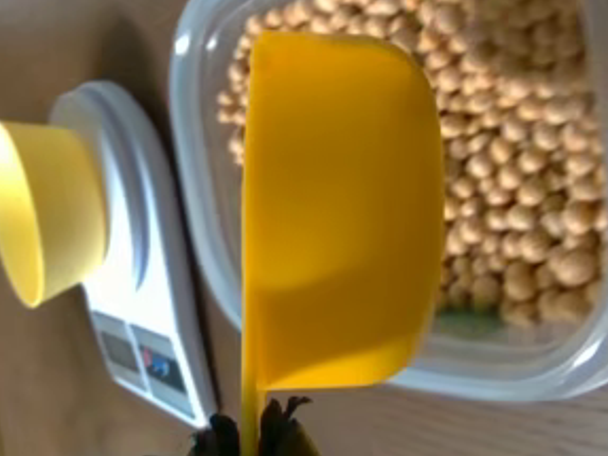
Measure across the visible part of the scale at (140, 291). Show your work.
True span ≈ 21.8 cm
Opposite edges: (98, 82), (161, 407)
Span in the image = √((161 − 98)² + (407 − 82)²) = 331 px
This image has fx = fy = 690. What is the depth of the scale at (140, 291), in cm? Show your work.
Depth = focal length × true span ÷ span in the image = 690 × 21.8 ÷ 331 = 45.4 cm
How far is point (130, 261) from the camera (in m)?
0.41
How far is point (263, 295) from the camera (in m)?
0.10
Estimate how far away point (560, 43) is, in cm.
14.3
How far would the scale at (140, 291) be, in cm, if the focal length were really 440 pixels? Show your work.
Depth = focal length × true span ÷ span in the image = 440 × 21.8 ÷ 331 = 29.0 cm
